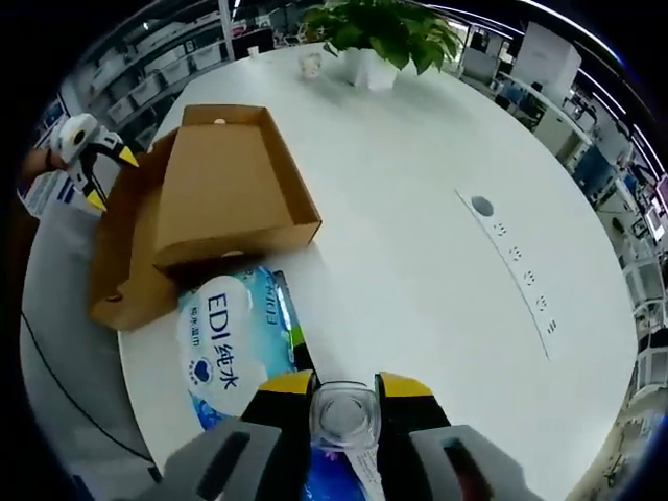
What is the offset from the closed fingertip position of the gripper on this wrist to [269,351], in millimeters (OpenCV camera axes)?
(-67, 6, 24)

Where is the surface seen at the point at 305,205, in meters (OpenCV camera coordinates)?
(-0.039, -0.066, 0.216)

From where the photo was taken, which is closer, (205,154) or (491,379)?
(491,379)

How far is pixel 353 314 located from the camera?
8.48 inches

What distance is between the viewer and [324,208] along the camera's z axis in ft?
0.870

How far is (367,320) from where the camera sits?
0.213 m

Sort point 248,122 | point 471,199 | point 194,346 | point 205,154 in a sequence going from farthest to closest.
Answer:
1. point 248,122
2. point 471,199
3. point 205,154
4. point 194,346

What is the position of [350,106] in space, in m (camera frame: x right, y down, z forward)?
(0.013, -0.350, 0.380)

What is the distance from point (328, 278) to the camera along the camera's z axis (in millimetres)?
230

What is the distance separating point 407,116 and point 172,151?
1.449 ft

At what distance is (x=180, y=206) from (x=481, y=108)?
0.823 meters

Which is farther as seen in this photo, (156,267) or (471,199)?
(471,199)

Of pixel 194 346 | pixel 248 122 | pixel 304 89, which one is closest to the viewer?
pixel 194 346

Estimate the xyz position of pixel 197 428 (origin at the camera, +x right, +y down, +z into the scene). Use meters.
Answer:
(-0.162, 0.176, 0.155)

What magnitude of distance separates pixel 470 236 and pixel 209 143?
0.393 m

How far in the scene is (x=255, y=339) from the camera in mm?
145

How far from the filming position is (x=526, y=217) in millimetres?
280

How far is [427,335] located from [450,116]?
51.4 centimetres

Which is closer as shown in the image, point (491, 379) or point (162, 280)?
point (162, 280)

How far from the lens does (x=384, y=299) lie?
0.222 m

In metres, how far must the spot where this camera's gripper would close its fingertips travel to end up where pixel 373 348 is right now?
0.080

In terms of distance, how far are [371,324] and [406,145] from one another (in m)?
0.302

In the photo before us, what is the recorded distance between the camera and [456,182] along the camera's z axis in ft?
0.971

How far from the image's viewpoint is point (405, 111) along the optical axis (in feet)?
1.264

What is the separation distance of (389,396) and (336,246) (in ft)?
0.603

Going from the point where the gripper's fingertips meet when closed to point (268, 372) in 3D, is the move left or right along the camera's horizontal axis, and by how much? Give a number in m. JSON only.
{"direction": "left", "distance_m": 0.064}

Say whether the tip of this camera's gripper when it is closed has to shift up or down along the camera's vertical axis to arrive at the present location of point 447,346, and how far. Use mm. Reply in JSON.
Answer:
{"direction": "down", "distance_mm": 25}
